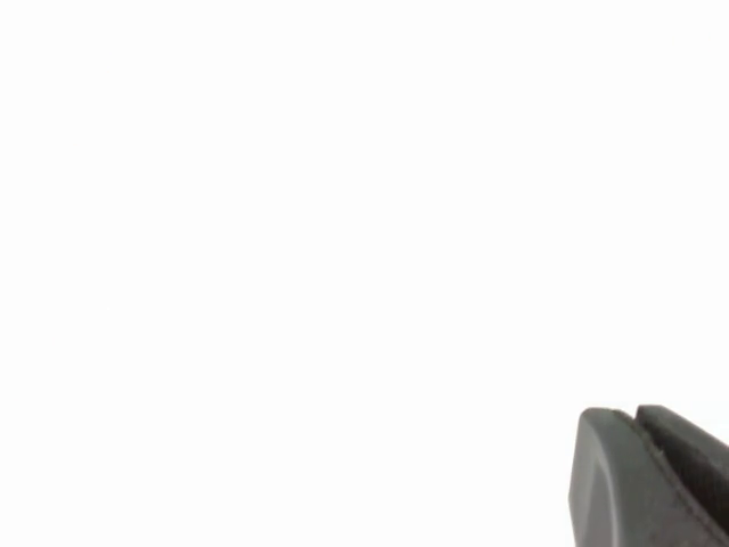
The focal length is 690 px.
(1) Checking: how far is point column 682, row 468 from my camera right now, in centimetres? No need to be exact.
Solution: Approximately 9 centimetres.
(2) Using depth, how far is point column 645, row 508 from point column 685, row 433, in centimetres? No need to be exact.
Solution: Approximately 2 centimetres.
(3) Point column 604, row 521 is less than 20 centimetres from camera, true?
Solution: Yes.
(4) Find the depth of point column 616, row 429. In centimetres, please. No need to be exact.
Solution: Approximately 10 centimetres.
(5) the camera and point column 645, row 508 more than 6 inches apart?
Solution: No.
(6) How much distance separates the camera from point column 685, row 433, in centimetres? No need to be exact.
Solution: Approximately 10 centimetres.
